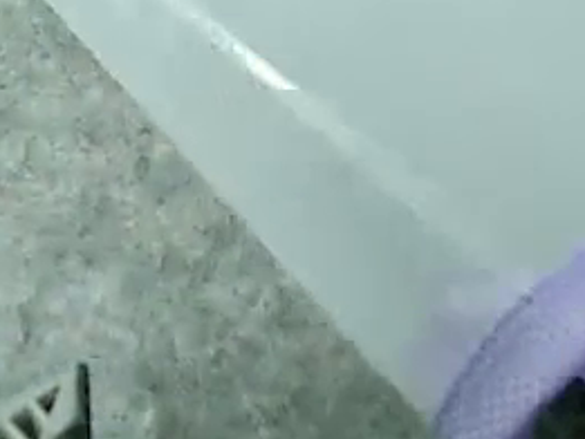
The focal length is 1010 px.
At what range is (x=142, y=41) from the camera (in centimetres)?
21.8

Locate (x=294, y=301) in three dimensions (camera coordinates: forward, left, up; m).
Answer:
(0.204, 0.000, -0.016)

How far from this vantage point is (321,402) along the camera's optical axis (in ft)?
0.638

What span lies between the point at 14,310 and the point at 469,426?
10.4 cm

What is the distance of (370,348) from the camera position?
198 millimetres

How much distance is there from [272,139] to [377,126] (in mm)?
21

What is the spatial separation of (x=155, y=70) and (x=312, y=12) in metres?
0.036

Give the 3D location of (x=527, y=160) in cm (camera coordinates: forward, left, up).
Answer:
(20.3, -4.5, 1.1)

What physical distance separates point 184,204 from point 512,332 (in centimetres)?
10.1

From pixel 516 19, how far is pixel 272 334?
8.5cm

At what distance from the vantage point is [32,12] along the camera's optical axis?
0.750ft

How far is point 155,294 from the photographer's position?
0.200 metres

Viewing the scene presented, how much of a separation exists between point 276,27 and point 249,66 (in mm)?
12

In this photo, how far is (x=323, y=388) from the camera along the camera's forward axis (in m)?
0.196

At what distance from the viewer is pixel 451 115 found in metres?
0.207

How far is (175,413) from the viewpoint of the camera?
0.623ft

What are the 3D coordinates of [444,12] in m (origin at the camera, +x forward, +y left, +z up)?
(0.222, -0.032, 0.044)

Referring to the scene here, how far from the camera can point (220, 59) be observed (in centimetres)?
21.0
